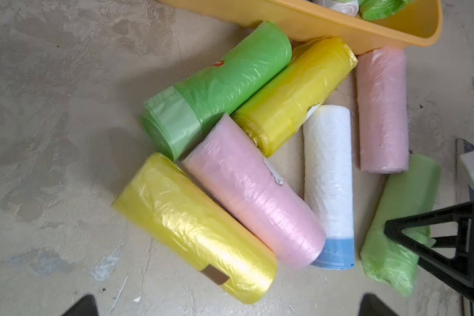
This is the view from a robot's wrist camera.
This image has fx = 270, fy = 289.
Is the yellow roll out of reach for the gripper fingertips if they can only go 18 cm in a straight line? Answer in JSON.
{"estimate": false}

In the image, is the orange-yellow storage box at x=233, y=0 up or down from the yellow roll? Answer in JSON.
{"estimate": "up"}

